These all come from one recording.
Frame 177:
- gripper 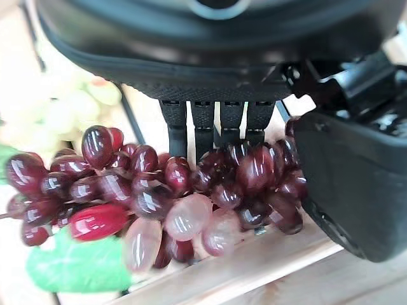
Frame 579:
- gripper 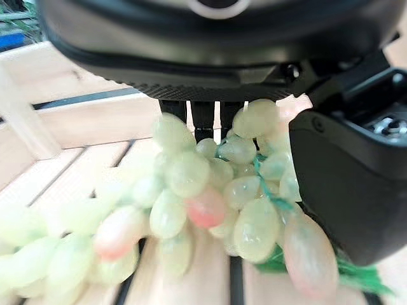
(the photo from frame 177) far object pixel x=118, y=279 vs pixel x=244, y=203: Pixel x=118, y=279.
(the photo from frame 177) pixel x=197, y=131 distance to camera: 0.140 metres.
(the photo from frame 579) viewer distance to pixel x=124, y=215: 0.112 metres.
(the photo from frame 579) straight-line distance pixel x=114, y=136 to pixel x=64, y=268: 0.199 metres.
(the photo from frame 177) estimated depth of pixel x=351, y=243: 0.072 metres.
